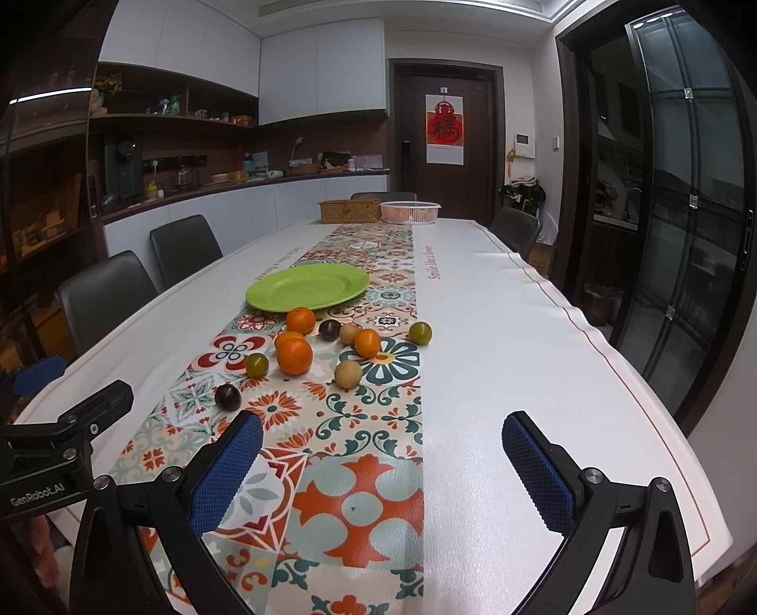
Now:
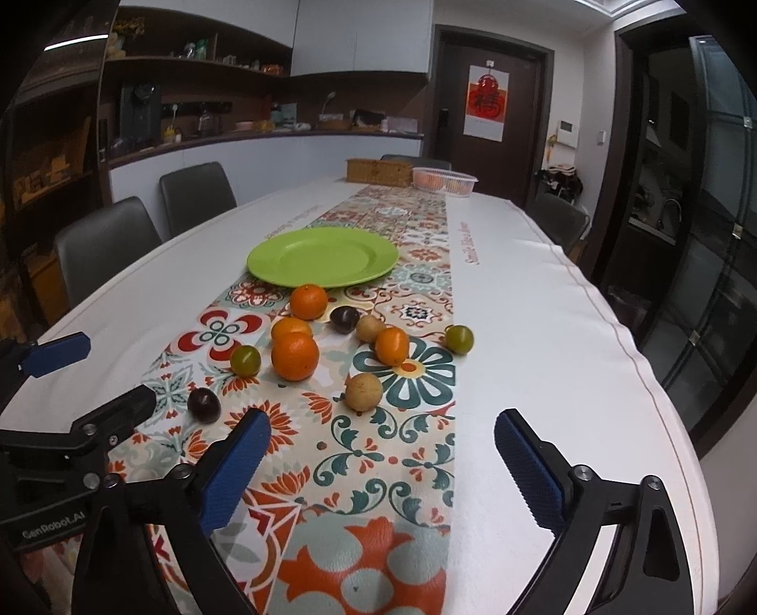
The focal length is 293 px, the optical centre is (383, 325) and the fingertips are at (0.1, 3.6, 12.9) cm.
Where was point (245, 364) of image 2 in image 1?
[257, 366]
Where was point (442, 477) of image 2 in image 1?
[412, 425]
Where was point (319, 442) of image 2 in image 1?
[318, 412]
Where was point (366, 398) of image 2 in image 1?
[349, 377]
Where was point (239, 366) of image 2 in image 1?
[252, 369]
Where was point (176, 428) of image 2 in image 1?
[205, 419]
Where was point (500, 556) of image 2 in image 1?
[466, 477]
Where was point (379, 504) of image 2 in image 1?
[366, 446]
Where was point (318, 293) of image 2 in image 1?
[307, 313]
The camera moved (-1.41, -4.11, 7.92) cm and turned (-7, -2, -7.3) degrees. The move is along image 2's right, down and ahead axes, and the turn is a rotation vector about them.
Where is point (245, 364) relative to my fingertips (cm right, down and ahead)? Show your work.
In image 1: (257, 366)
Lens distortion: small
Without the rotation = (257, 366) rotated by (7, 2, 7.3) degrees = (268, 314)
Parallax in y = 314 - 364 = -50 px
Pixels from centre = 314 - 325 = -11 px
Depth = (focal length * move down - pixels from centre * move ahead) / parallax = (293 * (-4.11) - (-11) * 7.92) / (-50) = (-1204.23 - (-87.12)) / (-50) = -1117.11 / (-50) = 22.3 cm
Right of the camera: about -11.5 cm
Down from the camera: about 3.2 cm
From the fingertips = (right, down, depth) - fingertips = (-11.5, 3.2, 22.3) - (0.1, 3.6, 12.9) = (-11.6, -0.4, 9.4) cm
Would closing now pinch that exact spot? no
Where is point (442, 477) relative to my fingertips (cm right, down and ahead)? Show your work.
In image 1: (412, 425)
Lens distortion: too large to triangulate
Estimated depth: about 17.2 cm
Right of the camera: about 3.9 cm
Down from the camera: about 10.0 cm
From the fingertips = (right, down, depth) - fingertips = (3.9, 10.0, 17.2) - (0.1, 3.6, 12.9) = (3.8, 6.4, 4.3) cm
Would closing now pinch that exact spot? no
